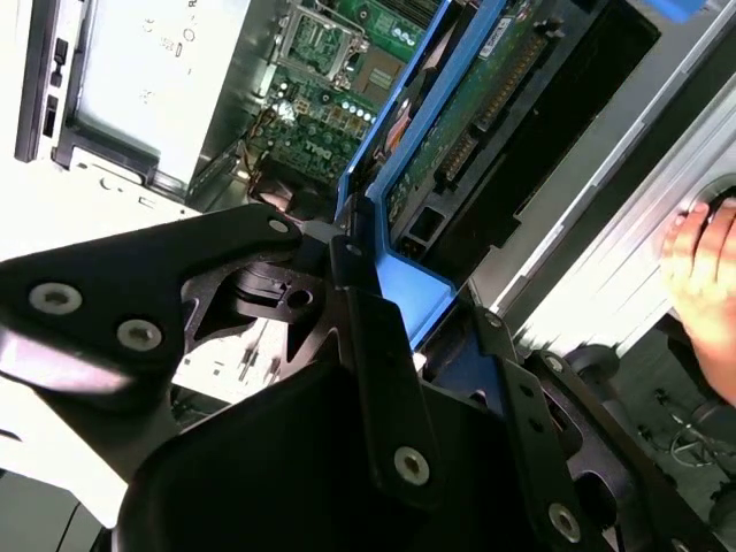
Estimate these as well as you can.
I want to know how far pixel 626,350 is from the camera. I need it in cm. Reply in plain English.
The range from the camera to pixel 626,350 is 56.9 cm.
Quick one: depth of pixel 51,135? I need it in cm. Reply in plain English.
The distance between the lens and pixel 51,135 is 27.8 cm.
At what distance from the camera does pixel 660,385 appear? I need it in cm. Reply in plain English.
The estimated depth of pixel 660,385 from the camera is 168.7 cm.
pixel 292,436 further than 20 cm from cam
No
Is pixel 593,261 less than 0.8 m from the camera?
Yes
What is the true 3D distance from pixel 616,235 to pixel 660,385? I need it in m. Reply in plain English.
As the crow flies, pixel 616,235 to pixel 660,385 is 1.523 m.
